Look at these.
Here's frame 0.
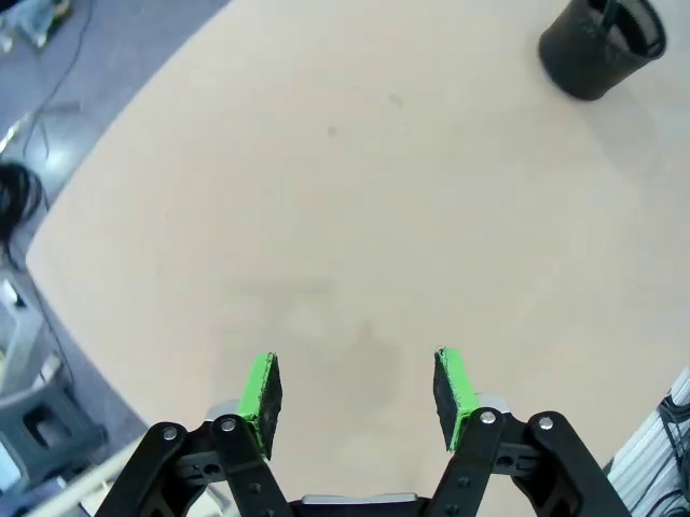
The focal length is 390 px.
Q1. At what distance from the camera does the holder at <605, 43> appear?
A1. 0.200 m

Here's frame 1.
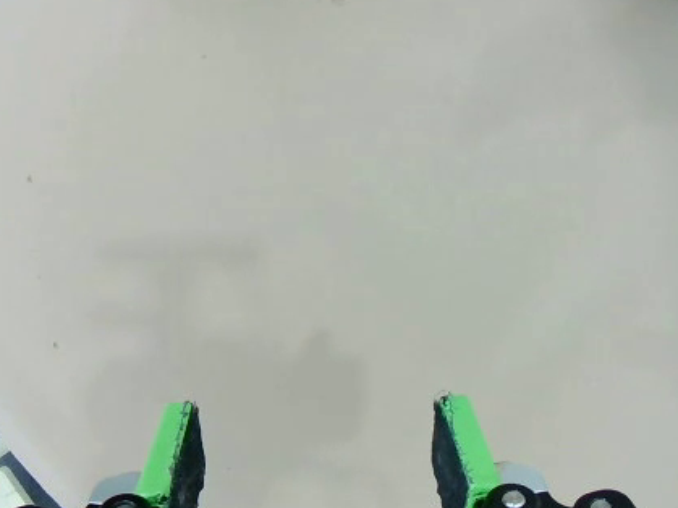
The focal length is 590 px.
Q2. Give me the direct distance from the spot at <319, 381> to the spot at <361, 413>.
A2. 0.029 m

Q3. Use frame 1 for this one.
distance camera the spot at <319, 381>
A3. 0.306 m

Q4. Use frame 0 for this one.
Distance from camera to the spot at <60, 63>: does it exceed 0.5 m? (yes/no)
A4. yes

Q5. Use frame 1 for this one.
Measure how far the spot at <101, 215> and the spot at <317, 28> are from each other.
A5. 0.151 m

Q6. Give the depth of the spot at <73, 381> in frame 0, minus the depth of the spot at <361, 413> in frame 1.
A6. 0.851 m

